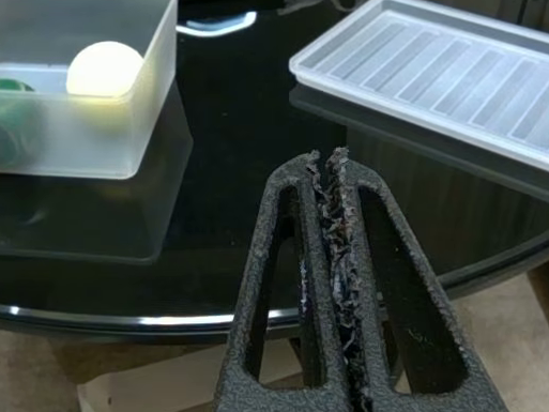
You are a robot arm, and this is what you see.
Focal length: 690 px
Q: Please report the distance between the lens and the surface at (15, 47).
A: Somewhere near 23.5 inches.
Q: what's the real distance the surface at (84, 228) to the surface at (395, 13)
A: It comes to 14.8 inches.
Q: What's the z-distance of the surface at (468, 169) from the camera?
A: 20.0 inches, roughly.
